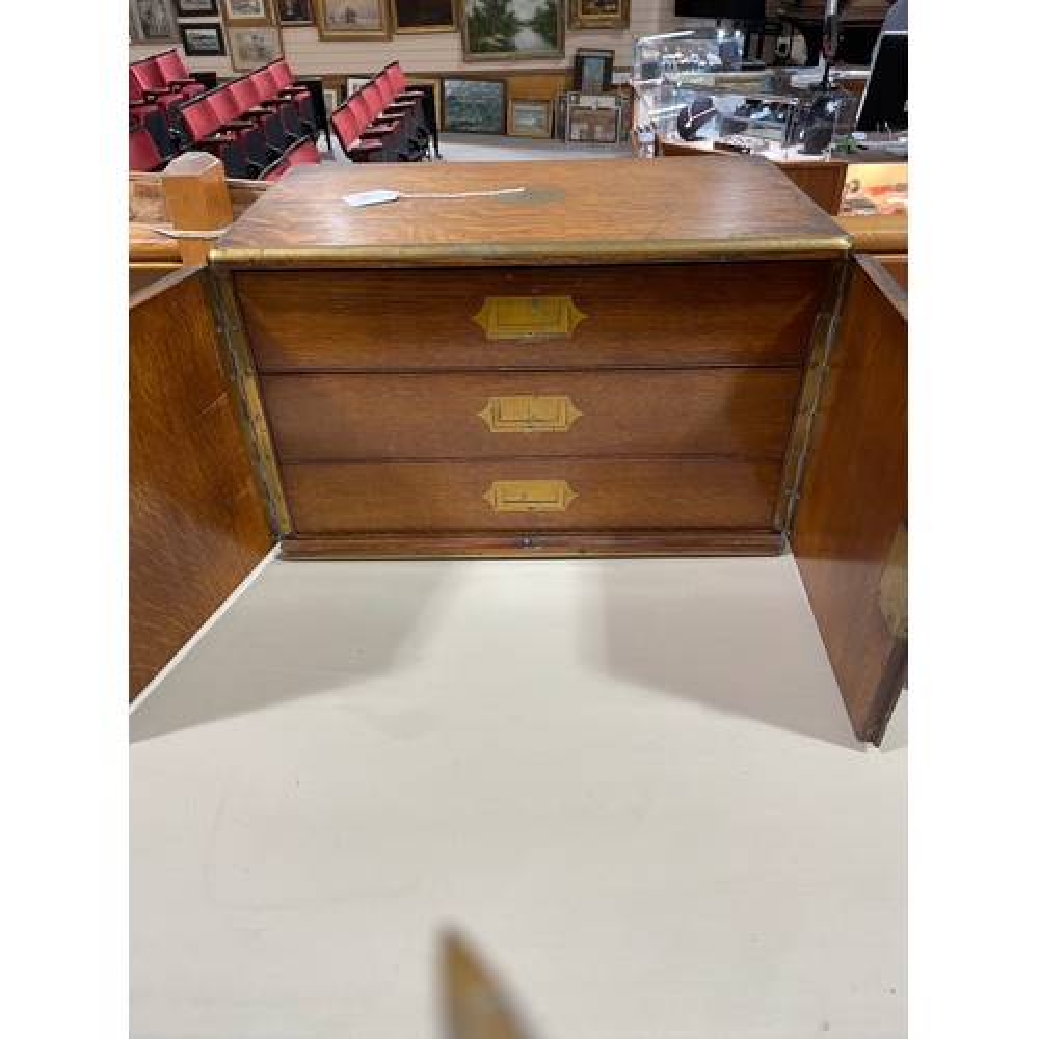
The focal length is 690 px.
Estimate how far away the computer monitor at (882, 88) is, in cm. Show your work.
Edges: (884, 33), (882, 132)
Real size ≈ 32.7 cm
Size in the image = √((884 - 882)² + (132 - 33)²) = 99 px
Depth = focal length · real size / size in the image = 690 · 32.7 / 99 = 227.9 cm
